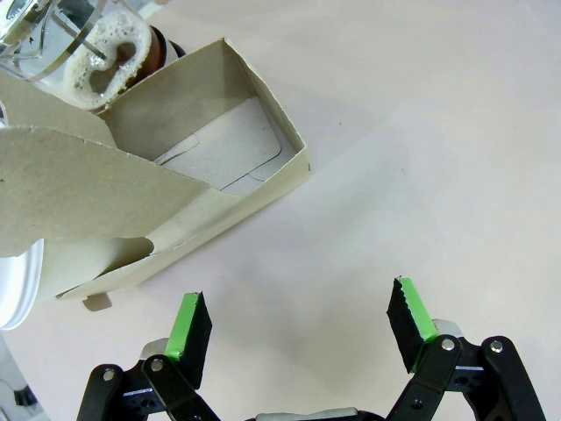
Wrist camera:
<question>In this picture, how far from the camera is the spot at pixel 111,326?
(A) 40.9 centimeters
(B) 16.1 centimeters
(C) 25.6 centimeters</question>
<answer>C</answer>
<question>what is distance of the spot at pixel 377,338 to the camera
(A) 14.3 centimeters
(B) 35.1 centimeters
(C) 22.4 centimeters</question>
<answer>C</answer>
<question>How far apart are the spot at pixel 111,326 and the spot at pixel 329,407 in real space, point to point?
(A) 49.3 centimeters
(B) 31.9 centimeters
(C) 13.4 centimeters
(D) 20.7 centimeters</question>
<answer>D</answer>
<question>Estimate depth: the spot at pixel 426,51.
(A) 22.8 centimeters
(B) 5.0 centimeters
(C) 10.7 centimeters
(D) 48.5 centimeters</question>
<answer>A</answer>
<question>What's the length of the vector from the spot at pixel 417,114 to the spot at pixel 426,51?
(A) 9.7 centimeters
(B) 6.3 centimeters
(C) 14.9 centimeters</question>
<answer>B</answer>
